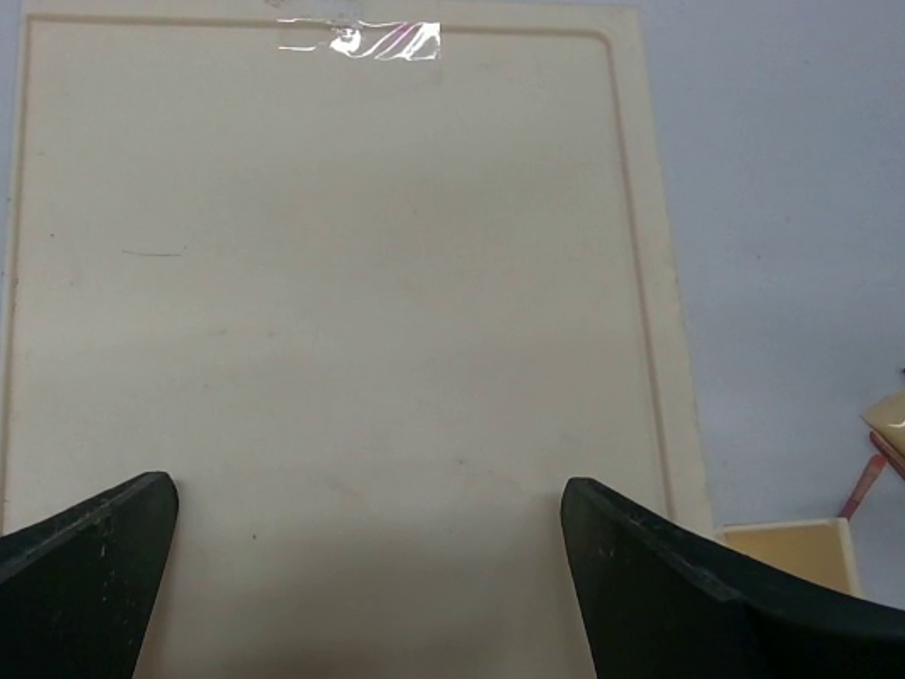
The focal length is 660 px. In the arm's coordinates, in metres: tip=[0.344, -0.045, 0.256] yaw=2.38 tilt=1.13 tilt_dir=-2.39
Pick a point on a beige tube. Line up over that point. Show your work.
Beige tube: at (895, 417)
Where the gripper would land: (364, 492)
Offset right in the picture ≈ 0.365 m
Offset up in the picture ≈ 0.084 m
Picture right, in the arm's axes = (cos(yaw), sin(yaw)) = (cos(2.38), sin(2.38)) = (-0.724, 0.690)
Picture up, in the arm's axes = (-sin(yaw), cos(yaw)) = (-0.690, -0.724)
Move = offset right × picture right + offset up × picture up = 0.365 × (-0.724, 0.690) + 0.084 × (-0.690, -0.724) = (-0.322, 0.191) m
Target = tip + move = (0.344, -0.045) + (-0.322, 0.191) = (0.022, 0.146) m
Length of the move = √((-0.322)² + 0.191²) = 0.374 m
Lined up to begin with (within 0.02 m)? 0.374 ≥ 0.02, so no
